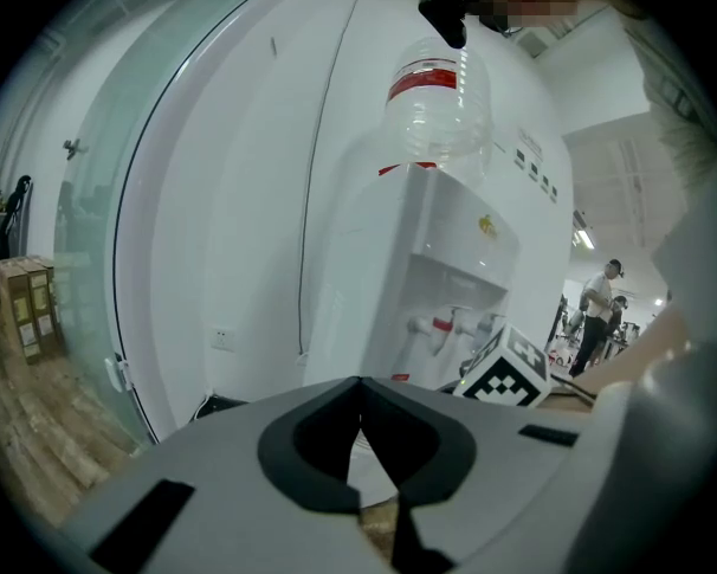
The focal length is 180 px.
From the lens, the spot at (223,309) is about 485 millimetres away.
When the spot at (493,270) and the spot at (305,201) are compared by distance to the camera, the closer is the spot at (493,270).
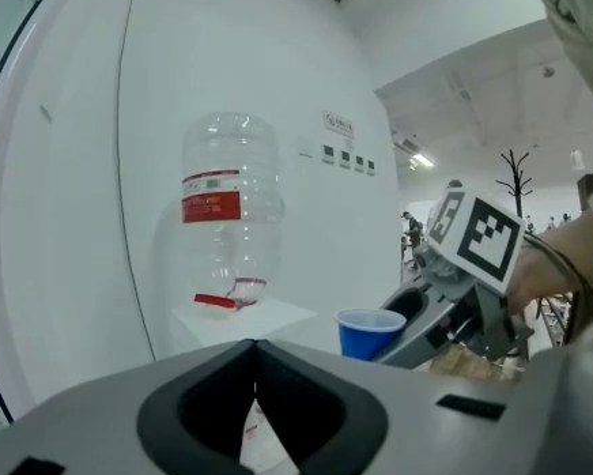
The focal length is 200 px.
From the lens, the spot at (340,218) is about 1108 millimetres away.
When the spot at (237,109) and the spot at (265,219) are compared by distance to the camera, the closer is the spot at (265,219).
